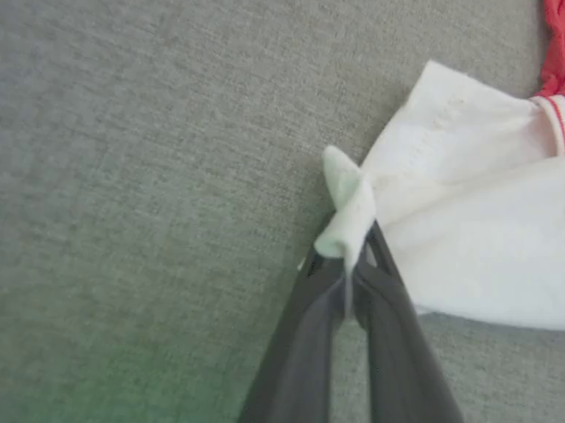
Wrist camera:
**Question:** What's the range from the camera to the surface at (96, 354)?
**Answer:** 9.1 centimeters

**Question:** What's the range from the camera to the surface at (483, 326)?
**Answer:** 11.8 centimeters

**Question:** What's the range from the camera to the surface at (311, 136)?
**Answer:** 11.7 centimeters

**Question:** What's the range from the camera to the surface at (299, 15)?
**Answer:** 12.7 centimeters

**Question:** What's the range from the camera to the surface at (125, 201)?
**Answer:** 10.0 centimeters

